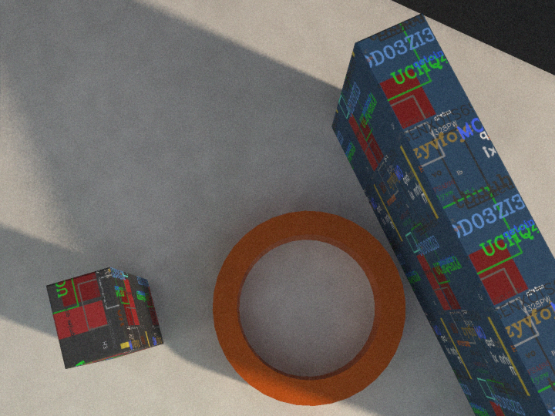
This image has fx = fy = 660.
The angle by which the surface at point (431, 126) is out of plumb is 90°.
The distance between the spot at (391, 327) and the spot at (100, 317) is 14.9 centimetres.
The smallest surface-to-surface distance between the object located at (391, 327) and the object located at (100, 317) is 3.1 centimetres.
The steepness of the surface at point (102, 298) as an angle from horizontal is 0°.
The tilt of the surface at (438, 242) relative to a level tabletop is 90°.
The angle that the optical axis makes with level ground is 80°.
